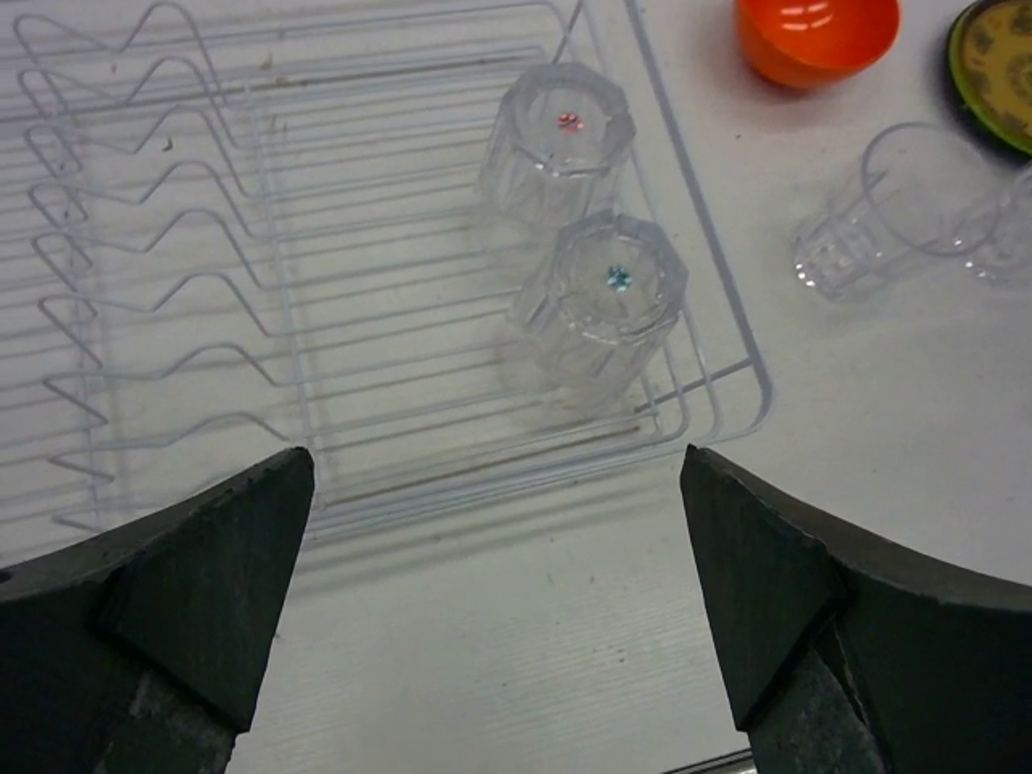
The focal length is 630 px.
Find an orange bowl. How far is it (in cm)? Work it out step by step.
Location: (832, 41)
Edge pixels: (740, 44), (890, 44)
Apparent size = 890 - 740 = 150 px
Actual size ≈ 10.0 cm
Depth = focal length * actual size / apparent size = 630 * 10.0 / 150 = 42.0 cm
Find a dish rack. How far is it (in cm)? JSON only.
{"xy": [249, 273], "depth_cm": 37.6}
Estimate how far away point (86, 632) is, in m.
0.074
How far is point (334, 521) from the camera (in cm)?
35.0
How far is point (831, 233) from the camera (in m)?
0.384
